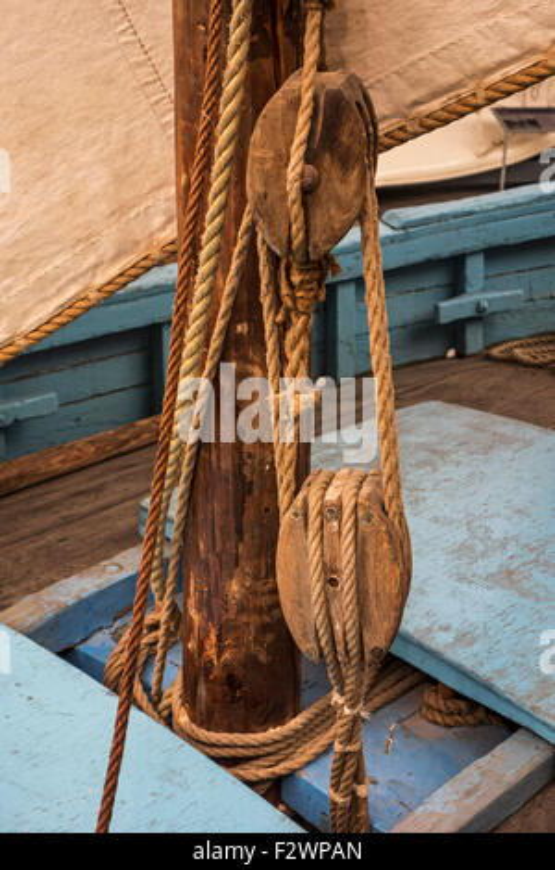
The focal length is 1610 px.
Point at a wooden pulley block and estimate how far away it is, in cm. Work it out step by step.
Pixel: (370, 569)
Opposite edges: (337, 472), (343, 656)
Apparent size = sqrt((343 - 337)^2 + (656 - 472)^2) = 184 px
Real size: about 18.1 cm
Depth = focal length * real size / apparent size = 1610 * 18.1 / 184 = 158.4 cm
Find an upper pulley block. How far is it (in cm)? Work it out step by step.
Pixel: (322, 161)
Opposite edges: (283, 256), (337, 73)
Apparent size = sqrt((337 - 283)^2 + (256 - 73)^2) = 191 px
Real size: about 18.4 cm
Depth = focal length * real size / apparent size = 1610 * 18.4 / 191 = 155.1 cm
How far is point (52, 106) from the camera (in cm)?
210.2
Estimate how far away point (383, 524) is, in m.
1.57
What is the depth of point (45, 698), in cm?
187.5
